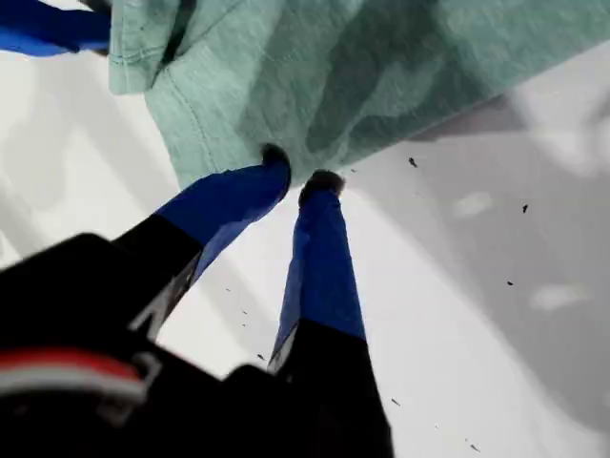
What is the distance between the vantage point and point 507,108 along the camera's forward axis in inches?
5.45

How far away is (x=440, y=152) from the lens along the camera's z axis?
0.16 m

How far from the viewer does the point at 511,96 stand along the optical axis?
137 mm

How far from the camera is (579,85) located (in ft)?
0.41

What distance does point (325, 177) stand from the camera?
181 mm

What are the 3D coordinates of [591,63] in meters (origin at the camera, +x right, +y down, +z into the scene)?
(0.075, -0.043, 0.123)

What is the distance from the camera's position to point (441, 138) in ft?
0.51

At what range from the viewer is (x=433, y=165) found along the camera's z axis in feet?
0.53

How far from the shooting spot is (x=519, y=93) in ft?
0.44

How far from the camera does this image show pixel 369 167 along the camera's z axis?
17.5cm
